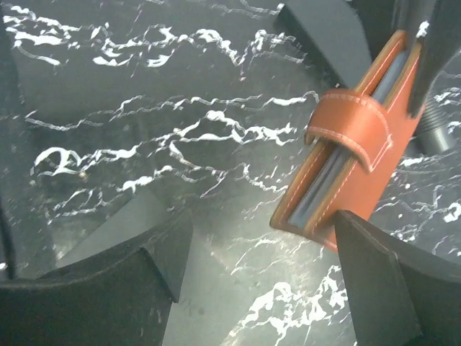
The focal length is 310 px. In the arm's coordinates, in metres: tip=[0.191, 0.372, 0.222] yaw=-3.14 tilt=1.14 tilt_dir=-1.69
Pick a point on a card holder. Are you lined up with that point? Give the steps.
Card holder: pixel (361, 129)
Spot straight below the gripper: (210, 237)
Offset right in the picture ≈ 0.044 m
Offset up in the picture ≈ 0.035 m
Picture right, in the arm's axes = (cos(yaw), sin(yaw)) = (cos(-3.14), sin(-3.14)) = (-1.000, -0.002)
Picture up, in the arm's axes = (-sin(yaw), cos(yaw)) = (0.002, -1.000)
Move = offset right × picture right + offset up × picture up = 0.044 × (-1.000, -0.002) + 0.035 × (0.002, -1.000) = (-0.044, -0.035) m
New position = tip + move = (0.191, 0.372) + (-0.044, -0.035) = (0.147, 0.337) m
Distance to move = √((-0.044)² + (-0.035)²) = 0.056 m
Lined up (within 0.02 m)? 0.056 ≥ 0.02, so no
